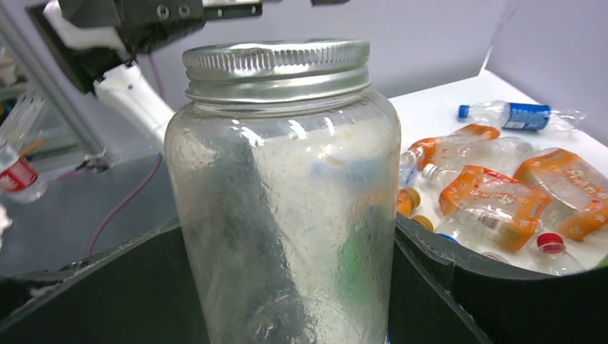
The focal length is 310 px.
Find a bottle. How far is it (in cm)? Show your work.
Location: (499, 114)
Edge pixels: (520, 129), (522, 104)
Size in pixels = √((522 − 520)² + (129 − 104)²) = 25 px
Actual size ≈ 5.3 cm
Distance = focal length × actual size ÷ size in pixels = 310 × 5.3 ÷ 25 = 65.7 cm
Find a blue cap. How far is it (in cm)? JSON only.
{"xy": [463, 110], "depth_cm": 71.0}
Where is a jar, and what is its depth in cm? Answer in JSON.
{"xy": [284, 136], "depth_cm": 6.9}
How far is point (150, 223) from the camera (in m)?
0.590
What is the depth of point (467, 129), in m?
0.662
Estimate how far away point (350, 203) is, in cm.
8.0
